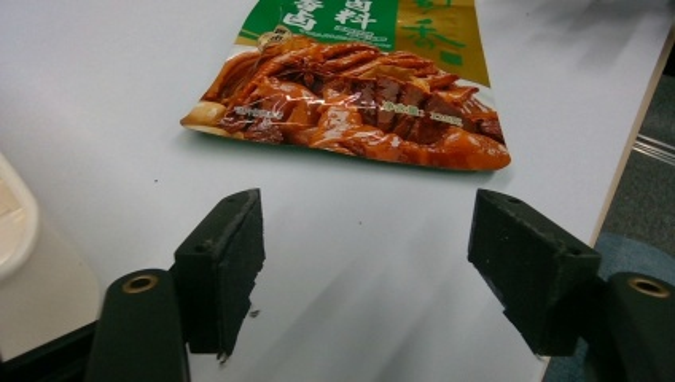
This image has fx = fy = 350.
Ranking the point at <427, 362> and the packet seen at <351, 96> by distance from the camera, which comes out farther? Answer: Of the point at <427, 362> and the packet seen at <351, 96>, the one farther from the camera is the packet seen at <351, 96>.
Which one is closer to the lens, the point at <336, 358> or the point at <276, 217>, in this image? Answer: Depth-wise, of the point at <336, 358> and the point at <276, 217>, the nearer is the point at <336, 358>.
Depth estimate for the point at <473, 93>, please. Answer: Along the camera's viewing axis, the point at <473, 93> is 20.0 centimeters out.
